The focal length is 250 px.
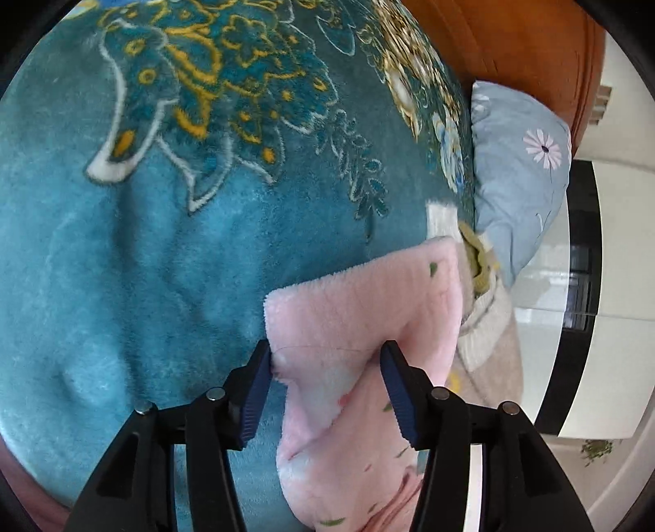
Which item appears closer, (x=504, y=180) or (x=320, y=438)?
(x=320, y=438)

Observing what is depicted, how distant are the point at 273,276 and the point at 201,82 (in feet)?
0.305

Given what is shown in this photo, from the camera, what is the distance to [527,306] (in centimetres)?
124.4

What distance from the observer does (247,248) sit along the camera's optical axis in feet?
0.325

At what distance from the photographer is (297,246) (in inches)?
4.71

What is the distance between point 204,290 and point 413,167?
0.761ft

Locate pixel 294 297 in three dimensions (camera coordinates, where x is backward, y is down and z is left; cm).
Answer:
(-10.4, 0.8, 1.3)

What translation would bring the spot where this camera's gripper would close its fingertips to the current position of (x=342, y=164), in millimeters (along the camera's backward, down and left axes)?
(-10, -104, -10)

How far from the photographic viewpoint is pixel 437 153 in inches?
11.98

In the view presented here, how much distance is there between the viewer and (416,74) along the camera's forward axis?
25.4 centimetres

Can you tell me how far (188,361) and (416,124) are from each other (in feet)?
1.042

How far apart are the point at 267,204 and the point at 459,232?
271 millimetres

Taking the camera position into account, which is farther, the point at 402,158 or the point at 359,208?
the point at 402,158

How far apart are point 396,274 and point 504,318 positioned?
31.9 cm

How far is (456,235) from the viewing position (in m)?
0.282

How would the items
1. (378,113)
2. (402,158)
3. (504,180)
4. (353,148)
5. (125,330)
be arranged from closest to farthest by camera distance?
(125,330)
(353,148)
(378,113)
(402,158)
(504,180)

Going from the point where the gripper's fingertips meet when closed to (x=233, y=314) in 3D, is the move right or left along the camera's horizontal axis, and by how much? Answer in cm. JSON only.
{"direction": "left", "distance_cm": 3.8}

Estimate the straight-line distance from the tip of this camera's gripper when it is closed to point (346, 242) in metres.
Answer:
0.060

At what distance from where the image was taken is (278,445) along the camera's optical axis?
0.380ft

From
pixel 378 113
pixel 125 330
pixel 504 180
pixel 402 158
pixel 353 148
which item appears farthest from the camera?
pixel 504 180

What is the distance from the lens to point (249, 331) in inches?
4.04

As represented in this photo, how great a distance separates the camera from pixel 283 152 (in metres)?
0.106

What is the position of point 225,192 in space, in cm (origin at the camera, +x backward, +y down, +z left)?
(-8.8, -3.4, 4.0)

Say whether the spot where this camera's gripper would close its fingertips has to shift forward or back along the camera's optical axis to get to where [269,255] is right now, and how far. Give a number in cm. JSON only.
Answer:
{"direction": "back", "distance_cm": 2.2}

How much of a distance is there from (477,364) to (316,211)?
0.922 ft

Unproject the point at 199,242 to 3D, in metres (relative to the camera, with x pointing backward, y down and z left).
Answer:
(-0.083, -0.014, 0.047)
